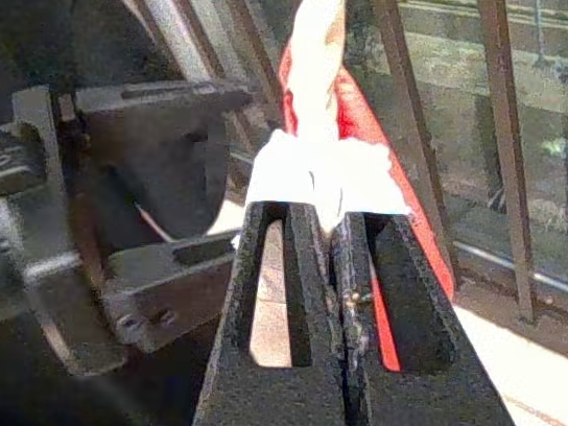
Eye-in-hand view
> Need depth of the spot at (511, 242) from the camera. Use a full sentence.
Seen from the camera, the spot at (511, 242) lies at a depth of 899 mm.
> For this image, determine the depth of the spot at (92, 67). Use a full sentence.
From the viewpoint of this photo, the spot at (92, 67) is 486 mm away.
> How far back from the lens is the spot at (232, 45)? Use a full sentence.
The spot at (232, 45) sits 1052 mm from the camera.
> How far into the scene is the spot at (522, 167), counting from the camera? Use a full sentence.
The distance between the camera and the spot at (522, 167) comes out to 810 mm.
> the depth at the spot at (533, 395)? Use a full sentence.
The spot at (533, 395) is at a depth of 959 mm.
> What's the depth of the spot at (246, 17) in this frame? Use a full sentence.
Measured from the camera, the spot at (246, 17) is 975 mm away.
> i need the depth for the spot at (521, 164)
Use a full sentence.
Relative to the camera, the spot at (521, 164) sits at a depth of 803 mm.
